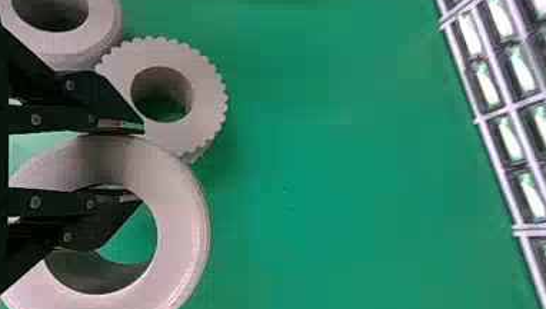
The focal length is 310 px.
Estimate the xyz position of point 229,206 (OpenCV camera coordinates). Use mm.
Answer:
(-42, 50, 293)

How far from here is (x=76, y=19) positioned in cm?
27.3

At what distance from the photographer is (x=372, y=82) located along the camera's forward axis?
0.409 m

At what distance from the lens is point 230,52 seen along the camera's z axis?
1.118 feet

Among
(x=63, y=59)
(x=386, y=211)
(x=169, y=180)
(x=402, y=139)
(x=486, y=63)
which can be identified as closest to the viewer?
(x=169, y=180)

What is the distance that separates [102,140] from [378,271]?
302 mm

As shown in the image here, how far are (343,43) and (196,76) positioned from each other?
230mm

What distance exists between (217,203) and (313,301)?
0.133 metres

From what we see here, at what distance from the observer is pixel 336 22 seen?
41.5 centimetres

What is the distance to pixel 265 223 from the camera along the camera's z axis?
30.2 cm

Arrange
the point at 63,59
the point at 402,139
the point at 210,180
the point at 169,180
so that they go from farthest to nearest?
the point at 402,139 → the point at 210,180 → the point at 63,59 → the point at 169,180

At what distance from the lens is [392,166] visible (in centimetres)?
38.2

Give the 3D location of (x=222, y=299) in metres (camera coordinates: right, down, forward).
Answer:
(-0.045, 0.128, 0.267)

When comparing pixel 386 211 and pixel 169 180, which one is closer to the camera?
pixel 169 180

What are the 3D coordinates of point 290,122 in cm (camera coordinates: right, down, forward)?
(2.0, -3.6, 34.5)

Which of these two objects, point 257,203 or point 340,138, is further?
point 340,138

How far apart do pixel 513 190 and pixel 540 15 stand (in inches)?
8.80

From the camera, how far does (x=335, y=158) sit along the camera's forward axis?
1.160 ft

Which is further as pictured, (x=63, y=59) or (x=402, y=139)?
(x=402, y=139)

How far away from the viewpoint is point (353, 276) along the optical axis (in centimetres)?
32.0

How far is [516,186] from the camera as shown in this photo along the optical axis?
0.421m

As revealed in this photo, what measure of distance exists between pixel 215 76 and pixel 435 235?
0.318 metres

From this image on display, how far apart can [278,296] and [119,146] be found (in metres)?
0.211
